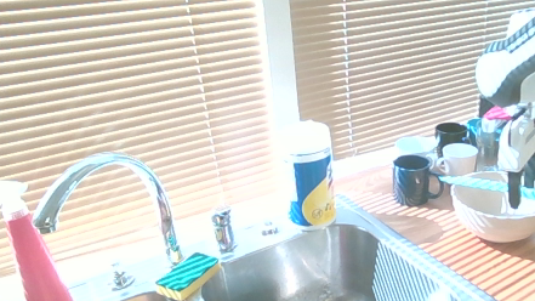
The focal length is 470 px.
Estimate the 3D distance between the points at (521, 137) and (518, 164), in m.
0.045
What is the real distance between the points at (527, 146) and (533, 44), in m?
0.259
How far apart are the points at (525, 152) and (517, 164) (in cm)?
4.1
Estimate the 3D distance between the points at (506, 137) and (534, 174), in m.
0.190
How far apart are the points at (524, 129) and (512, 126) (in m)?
0.024
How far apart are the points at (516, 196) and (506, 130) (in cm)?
15.2
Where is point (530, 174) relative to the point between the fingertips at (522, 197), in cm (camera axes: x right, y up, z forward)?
2.2, 4.4, 1.4
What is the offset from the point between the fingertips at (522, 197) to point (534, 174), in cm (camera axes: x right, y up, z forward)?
2.7, 4.4, 1.0
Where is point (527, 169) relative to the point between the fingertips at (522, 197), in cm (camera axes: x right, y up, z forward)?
1.6, 5.3, 1.5
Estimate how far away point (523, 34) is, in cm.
61.1
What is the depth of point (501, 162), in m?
0.797
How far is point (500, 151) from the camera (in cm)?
79.3
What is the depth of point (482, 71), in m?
0.699
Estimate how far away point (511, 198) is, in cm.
86.6
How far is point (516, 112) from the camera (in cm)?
79.7
